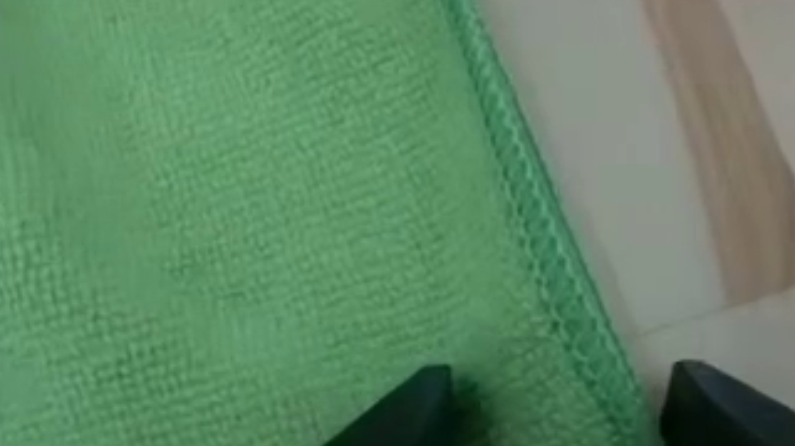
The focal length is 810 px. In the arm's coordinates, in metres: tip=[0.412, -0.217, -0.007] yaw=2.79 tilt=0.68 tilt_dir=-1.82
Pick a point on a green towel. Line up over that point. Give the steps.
Green towel: pixel (117, 187)
Spot straight below the gripper: (559, 403)
Gap right in the image: about -0.068 m
Gap up in the image: about 0.034 m
Image right, in the arm's axes = (cos(yaw), sin(yaw)) = (cos(2.79), sin(2.79)) = (-0.939, 0.344)
Image up, in the arm's axes = (-sin(yaw), cos(yaw)) = (-0.344, -0.939)
Move = gap right * image right + gap up * image up = -0.068 * (-0.939, 0.344) + 0.034 * (-0.344, -0.939) = (0.052, -0.055) m
Target = tip + move = (0.412, -0.217) + (0.052, -0.055) = (0.464, -0.272) m
Length of the move = sqrt(0.052^2 + (-0.055)^2) = 0.076 m
Lined up before the move (within 0.02 m)? 0.076 >= 0.02, so no
